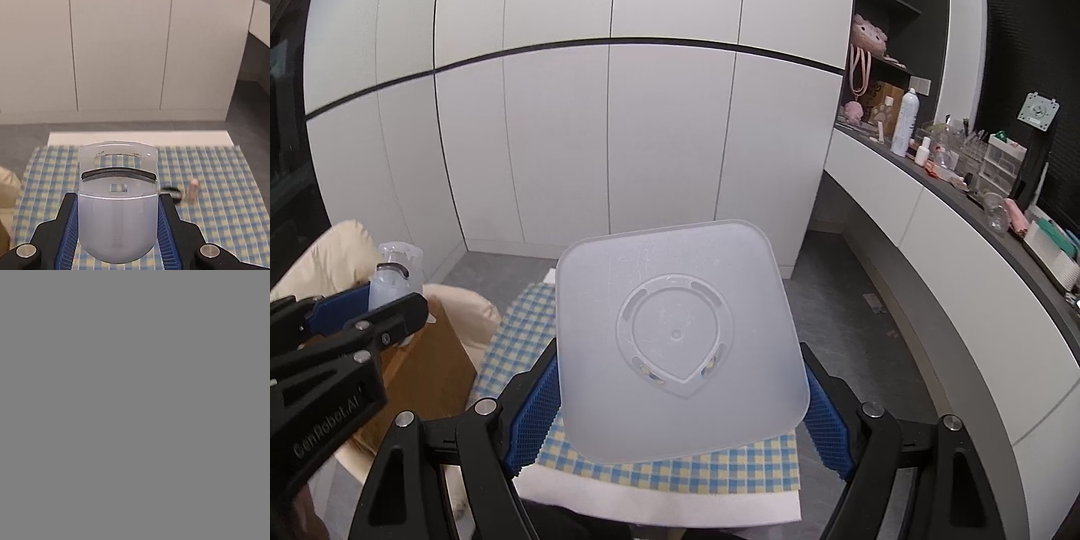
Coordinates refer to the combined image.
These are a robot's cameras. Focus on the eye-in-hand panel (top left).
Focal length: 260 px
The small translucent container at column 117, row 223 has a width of 3.5 centimetres.
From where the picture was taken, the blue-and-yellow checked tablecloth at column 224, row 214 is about 55.1 centimetres away.
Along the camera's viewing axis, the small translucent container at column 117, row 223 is 10.4 centimetres out.
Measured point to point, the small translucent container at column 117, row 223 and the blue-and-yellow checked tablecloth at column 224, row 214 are 53.2 centimetres apart.
